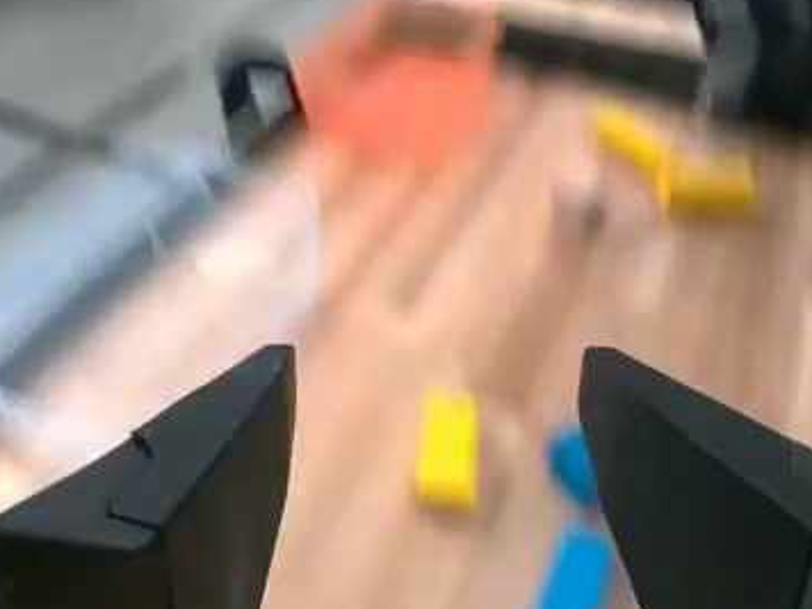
Query: Horizontal position check: is the blue block at pixel (573,594) right or left of the yellow block at pixel (448,468) in the image?
Result: Right.
Query: Does the yellow block at pixel (448,468) measure less than 64 mm in width? Yes or no?
Result: Yes.
Query: can you tell me if the yellow block at pixel (448,468) is down or up from the blue block at pixel (573,594) in the picture?
Result: Up.
